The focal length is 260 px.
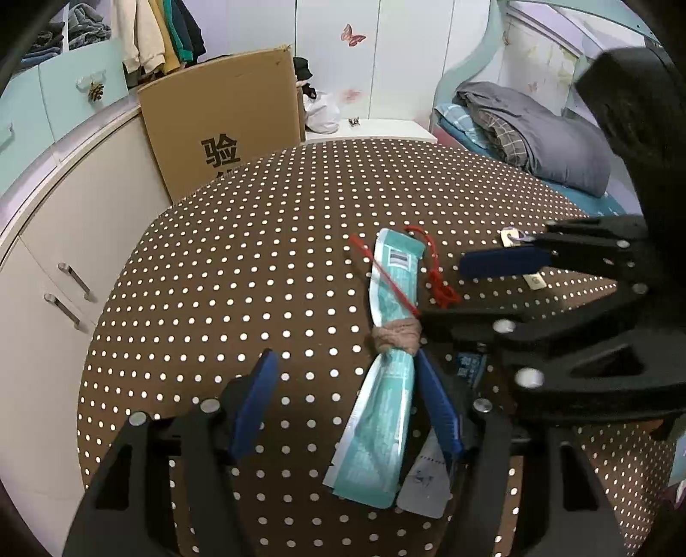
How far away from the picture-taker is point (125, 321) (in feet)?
0.439

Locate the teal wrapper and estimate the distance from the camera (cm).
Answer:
(384, 403), 10.6 cm

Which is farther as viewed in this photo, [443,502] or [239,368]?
[239,368]

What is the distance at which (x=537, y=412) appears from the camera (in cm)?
5.8

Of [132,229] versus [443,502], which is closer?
[443,502]

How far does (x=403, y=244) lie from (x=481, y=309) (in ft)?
0.230

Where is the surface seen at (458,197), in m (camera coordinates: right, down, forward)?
(0.106, -0.083, 0.221)

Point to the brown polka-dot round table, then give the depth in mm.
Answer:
(223,274), 159 mm

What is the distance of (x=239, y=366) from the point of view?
0.123m

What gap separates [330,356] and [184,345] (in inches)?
3.33

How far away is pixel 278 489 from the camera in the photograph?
0.088m

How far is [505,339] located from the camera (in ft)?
0.248

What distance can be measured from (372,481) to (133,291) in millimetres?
194

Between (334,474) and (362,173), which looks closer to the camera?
(334,474)

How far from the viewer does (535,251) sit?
11.4 centimetres

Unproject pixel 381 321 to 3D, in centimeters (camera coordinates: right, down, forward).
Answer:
(1.8, 1.8, 13.0)

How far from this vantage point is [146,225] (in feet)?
1.921

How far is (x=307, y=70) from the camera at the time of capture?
890mm

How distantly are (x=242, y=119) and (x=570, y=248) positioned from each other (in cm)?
74.8
